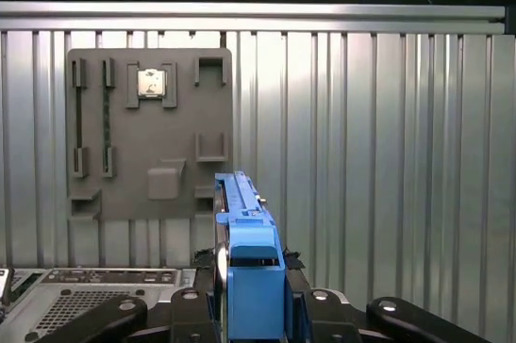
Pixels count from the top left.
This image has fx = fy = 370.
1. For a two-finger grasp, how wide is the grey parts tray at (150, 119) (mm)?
204 millimetres
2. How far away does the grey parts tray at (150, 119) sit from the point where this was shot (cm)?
46.8 centimetres
